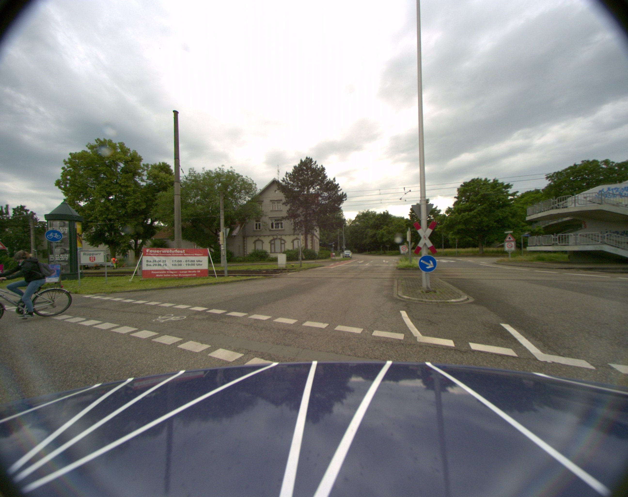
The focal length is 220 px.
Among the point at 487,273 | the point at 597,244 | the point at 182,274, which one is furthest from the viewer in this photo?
the point at 597,244

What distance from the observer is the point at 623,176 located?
3253cm

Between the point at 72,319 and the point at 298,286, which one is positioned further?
the point at 298,286

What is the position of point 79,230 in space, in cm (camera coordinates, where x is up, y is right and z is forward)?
(139, -1610, 1509)

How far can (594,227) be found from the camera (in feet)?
57.9

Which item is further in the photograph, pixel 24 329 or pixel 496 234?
pixel 496 234

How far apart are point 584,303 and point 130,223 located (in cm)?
5163

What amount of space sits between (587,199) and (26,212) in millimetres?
80489

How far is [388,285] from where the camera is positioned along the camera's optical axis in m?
10.8

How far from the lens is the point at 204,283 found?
11.8 meters

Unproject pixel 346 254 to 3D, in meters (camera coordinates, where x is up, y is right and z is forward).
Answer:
(-0.71, 6.73, 47.29)

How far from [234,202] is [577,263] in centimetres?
3967

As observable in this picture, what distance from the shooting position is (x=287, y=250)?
37.1 metres

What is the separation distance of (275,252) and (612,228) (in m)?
38.8

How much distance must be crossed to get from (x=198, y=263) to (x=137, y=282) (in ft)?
11.2

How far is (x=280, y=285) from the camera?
11247 mm

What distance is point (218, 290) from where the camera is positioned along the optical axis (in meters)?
9.94

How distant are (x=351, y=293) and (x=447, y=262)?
21041 mm

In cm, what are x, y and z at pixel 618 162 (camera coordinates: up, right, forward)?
(1347, 4669, 3389)

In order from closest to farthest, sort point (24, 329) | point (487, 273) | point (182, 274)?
point (24, 329) → point (182, 274) → point (487, 273)

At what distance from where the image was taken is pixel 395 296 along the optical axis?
7.90 m

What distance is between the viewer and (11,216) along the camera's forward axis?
4004cm

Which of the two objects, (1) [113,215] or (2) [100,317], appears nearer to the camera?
(2) [100,317]
